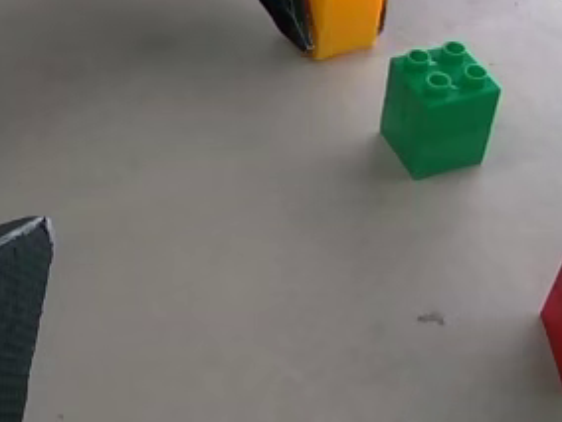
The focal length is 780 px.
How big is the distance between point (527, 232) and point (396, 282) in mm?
55

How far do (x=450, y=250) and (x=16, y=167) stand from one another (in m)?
0.17

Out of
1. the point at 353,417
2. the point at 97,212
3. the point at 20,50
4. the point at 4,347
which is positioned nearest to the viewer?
the point at 4,347

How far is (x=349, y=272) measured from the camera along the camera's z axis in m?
0.27

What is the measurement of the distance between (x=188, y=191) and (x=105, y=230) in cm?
3.5

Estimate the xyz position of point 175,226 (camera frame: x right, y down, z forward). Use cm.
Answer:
(-3.8, 0.5, 28.1)

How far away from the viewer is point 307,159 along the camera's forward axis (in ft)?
1.01

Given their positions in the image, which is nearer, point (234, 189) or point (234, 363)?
point (234, 363)

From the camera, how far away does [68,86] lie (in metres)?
0.33

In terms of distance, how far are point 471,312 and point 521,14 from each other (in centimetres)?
19.2

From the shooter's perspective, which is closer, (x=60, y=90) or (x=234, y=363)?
(x=234, y=363)

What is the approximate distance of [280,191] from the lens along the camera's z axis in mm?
296

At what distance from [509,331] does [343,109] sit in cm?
11.9

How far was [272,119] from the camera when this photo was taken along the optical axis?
323 millimetres

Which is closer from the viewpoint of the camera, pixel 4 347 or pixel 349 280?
pixel 4 347

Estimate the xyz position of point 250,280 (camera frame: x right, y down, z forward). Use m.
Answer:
(-0.011, 0.023, 0.266)

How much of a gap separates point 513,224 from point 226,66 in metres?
0.14

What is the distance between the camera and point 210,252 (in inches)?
10.77

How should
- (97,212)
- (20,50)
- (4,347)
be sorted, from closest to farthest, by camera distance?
1. (4,347)
2. (97,212)
3. (20,50)

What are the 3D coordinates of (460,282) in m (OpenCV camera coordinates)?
(0.061, 0.024, 0.269)

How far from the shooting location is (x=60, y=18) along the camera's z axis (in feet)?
1.20

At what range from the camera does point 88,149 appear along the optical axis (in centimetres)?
30.7

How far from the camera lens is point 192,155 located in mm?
306
